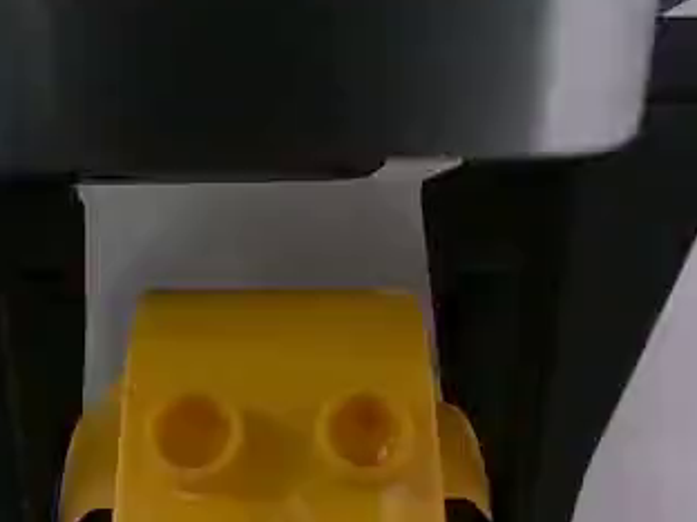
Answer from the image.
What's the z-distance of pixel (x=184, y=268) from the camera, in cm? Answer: 17.2 cm.
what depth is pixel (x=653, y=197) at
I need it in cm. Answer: 9.9 cm.
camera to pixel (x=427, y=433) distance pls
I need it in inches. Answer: 3.5 in.
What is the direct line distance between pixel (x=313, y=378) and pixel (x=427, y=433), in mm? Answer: 13 mm.
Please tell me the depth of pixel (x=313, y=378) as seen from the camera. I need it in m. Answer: 0.093 m.
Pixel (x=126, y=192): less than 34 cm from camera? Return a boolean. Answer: True
